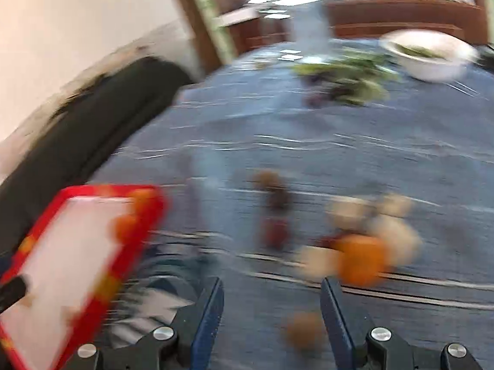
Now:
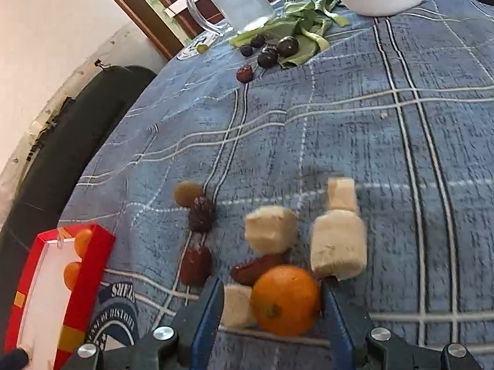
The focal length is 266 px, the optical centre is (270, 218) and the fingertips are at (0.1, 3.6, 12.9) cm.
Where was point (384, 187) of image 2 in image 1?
[424, 202]
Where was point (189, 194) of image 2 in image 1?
[271, 180]
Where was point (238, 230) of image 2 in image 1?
[309, 213]
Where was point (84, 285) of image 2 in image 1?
[135, 239]
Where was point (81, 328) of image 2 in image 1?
[121, 279]
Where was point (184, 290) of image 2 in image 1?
[257, 252]
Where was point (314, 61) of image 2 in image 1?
[372, 105]
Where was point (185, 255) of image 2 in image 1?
[264, 225]
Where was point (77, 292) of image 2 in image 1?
[127, 244]
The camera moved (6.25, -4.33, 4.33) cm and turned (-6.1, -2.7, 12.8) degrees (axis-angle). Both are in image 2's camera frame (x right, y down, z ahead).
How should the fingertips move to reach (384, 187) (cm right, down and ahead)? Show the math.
Same point in image 1: (424, 202)
Lens distortion: too large to triangulate
Depth by eye ~ 13.6 cm
Right of the camera ~ 6.2 cm
Down from the camera ~ -1.7 cm
Offset = (right, down, depth) - fingertips = (6.2, -1.7, 13.6) - (0.1, 3.6, 12.9) = (6.1, -5.3, 0.7) cm
Is that point where the fingertips would close? no
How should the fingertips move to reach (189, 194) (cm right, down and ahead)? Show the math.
Same point in image 1: (271, 180)
Lens distortion: small
With the camera's turn undone = (271, 180) rotated by (6.1, 2.7, -12.8) degrees = (272, 150)
Parallax in x = 272 - 189 = 83 px
Pixels from centre = 272 - 270 = 2 px
Depth = (focal length * move right - pixels from centre * move ahead) / parallax = (266 * 6.25 - 2 * 4.33) / 83 = (1662.5 - 8.66) / 83 = 1653.84 / 83 = 19.9 cm
Right of the camera ~ -6.3 cm
Down from the camera ~ -1.8 cm
Offset = (right, down, depth) - fingertips = (-6.3, -1.8, 19.9) - (0.1, 3.6, 12.9) = (-6.4, -5.4, 7.0) cm
Is that point where the fingertips would close? no
